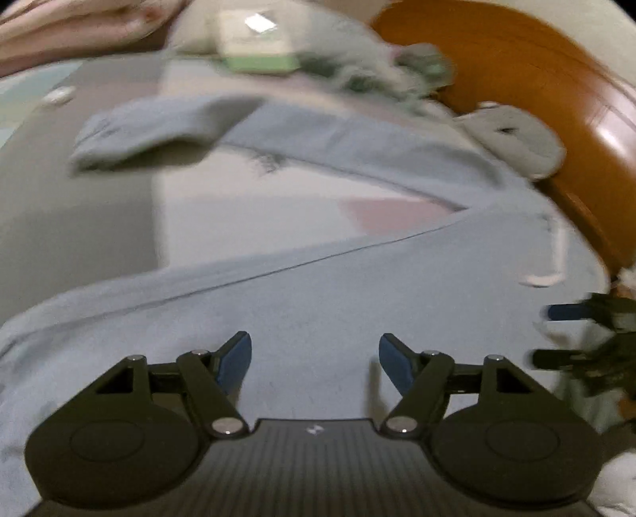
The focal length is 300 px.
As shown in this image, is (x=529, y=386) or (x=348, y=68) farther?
(x=348, y=68)

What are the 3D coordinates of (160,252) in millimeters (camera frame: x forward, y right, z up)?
(195, -112, 12)

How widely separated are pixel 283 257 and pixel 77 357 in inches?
6.42

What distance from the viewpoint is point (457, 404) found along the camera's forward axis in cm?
17.8

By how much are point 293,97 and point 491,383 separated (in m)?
0.617

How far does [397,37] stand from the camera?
1.197 metres

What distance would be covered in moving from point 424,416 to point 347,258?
194mm

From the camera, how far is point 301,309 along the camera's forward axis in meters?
0.201

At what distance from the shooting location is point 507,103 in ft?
2.705

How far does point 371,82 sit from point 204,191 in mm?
719

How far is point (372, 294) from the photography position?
0.762ft

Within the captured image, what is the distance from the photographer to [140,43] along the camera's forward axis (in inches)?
20.33

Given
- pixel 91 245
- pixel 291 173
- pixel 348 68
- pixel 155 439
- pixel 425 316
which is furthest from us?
pixel 348 68

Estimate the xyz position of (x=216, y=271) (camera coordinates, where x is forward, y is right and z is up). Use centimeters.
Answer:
(19.9, -6.9, -0.2)

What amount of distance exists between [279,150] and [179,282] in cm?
21.3

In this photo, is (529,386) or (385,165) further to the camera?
(385,165)

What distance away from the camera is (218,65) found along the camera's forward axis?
0.561 m

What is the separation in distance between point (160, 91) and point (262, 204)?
365mm

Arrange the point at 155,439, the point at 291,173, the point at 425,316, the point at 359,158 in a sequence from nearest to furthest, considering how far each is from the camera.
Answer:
1. the point at 155,439
2. the point at 425,316
3. the point at 291,173
4. the point at 359,158

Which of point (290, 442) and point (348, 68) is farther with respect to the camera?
point (348, 68)

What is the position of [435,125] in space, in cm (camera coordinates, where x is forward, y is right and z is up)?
(80.3, 38.0, 44.9)

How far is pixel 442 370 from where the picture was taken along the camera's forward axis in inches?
3.46

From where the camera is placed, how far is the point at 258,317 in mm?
186
